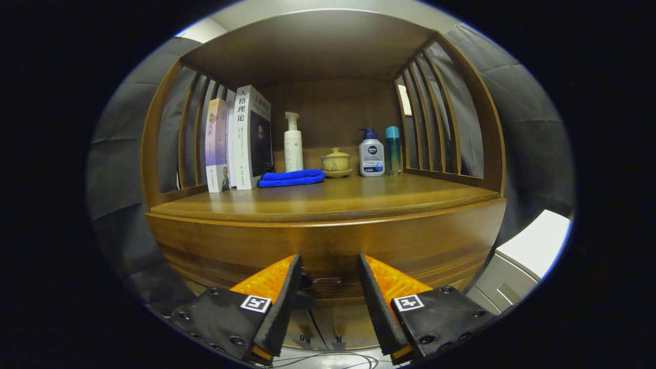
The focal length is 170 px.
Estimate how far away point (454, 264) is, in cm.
14.4
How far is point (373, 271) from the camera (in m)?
0.108
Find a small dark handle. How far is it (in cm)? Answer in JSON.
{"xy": [326, 280], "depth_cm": 14.4}
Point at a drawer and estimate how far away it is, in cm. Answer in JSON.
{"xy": [328, 246], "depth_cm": 14.1}
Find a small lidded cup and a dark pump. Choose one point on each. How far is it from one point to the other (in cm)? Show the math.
Small lidded cup: at (335, 161), depth: about 38.3 cm
Dark pump: at (371, 154), depth: about 38.2 cm
Difference across the image: about 8.7 cm
Depth difference = 38.3 - 38.2 = 0.1 cm
Total distance = sqrt(difference across the image^2 + depth difference^2) = sqrt(8.7^2 + 0.1^2) = 8.7 cm
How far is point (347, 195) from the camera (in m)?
0.213
